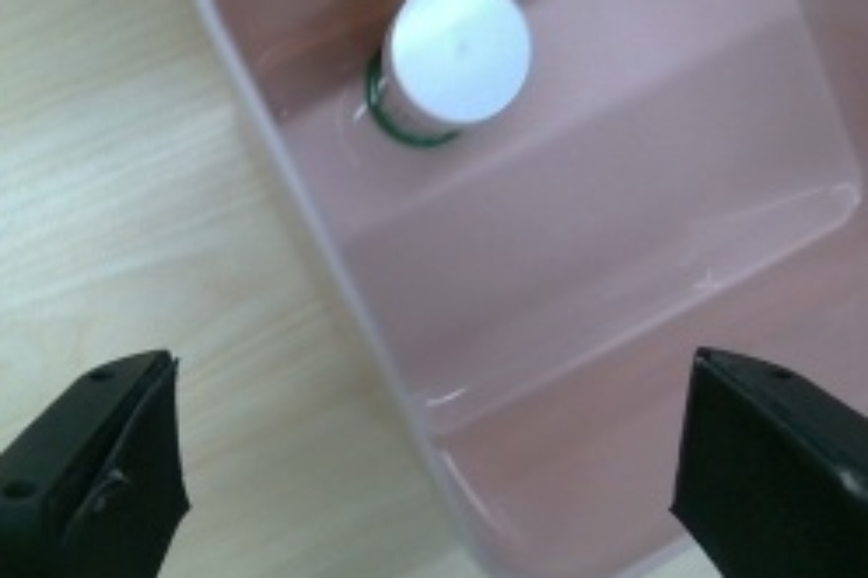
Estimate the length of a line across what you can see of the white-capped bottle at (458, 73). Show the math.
Real size: about 3.9 cm
Edges: (397, 12), (499, 114)
Size in pixels = sqrt((499 - 397)^2 + (114 - 12)^2) = 144 px
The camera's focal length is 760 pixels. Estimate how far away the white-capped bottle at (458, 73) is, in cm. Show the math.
Depth = focal length * real size / size in pixels = 760 * 3.9 / 144 = 20.6 cm
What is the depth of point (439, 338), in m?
0.28
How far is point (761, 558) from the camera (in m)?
0.09
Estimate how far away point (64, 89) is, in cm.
24.8
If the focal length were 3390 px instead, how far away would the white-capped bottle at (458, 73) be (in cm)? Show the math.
Depth = focal length * real size / size in pixels = 3390 * 3.9 / 144 = 91.8 cm
